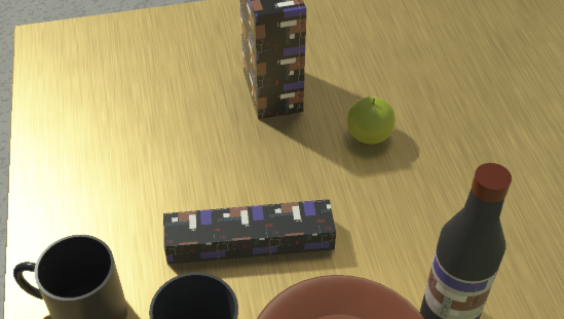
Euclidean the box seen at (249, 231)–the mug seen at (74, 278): 20 centimeters
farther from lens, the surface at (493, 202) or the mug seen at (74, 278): The mug seen at (74, 278)
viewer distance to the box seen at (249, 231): 87 centimeters
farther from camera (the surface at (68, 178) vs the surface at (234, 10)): The surface at (234, 10)
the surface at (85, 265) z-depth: 83 centimeters
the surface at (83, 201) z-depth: 95 centimeters
